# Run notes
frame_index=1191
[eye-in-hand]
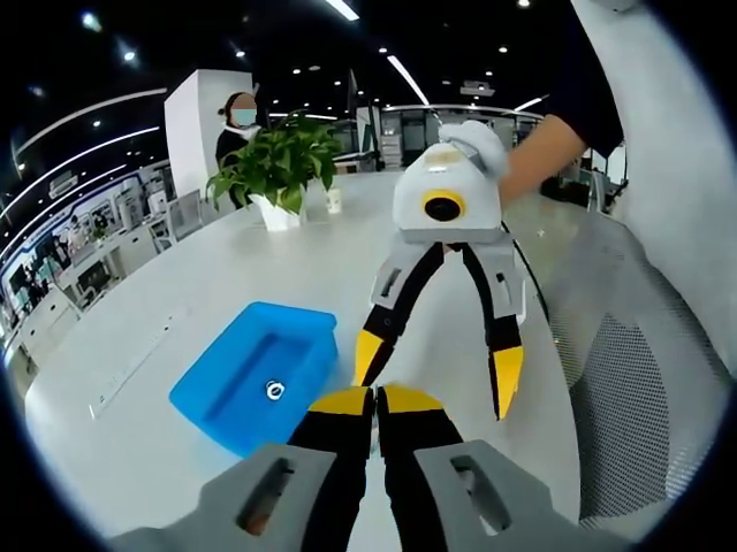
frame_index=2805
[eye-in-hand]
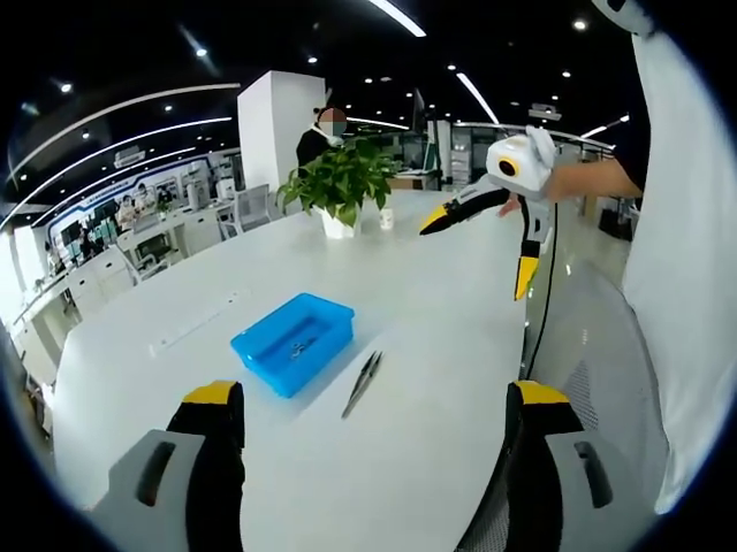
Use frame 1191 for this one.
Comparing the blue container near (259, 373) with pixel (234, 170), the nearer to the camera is the blue container near (259, 373).
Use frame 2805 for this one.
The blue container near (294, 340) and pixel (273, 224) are 93.5 centimetres apart.
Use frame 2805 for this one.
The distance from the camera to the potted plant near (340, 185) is 64.5 centimetres.
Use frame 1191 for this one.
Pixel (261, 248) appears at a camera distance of 57.1 centimetres.
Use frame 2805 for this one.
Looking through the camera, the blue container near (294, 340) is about 38.2 centimetres away.
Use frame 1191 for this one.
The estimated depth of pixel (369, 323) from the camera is 18.1 centimetres.
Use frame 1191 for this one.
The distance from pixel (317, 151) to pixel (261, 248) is 28.8 centimetres.
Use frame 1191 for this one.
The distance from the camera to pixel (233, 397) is 21.0 centimetres.
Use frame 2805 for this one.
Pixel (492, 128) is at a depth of 431.3 centimetres.
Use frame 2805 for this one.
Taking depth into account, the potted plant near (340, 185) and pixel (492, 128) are 560.4 centimetres apart.
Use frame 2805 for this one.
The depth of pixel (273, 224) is 115.1 centimetres.
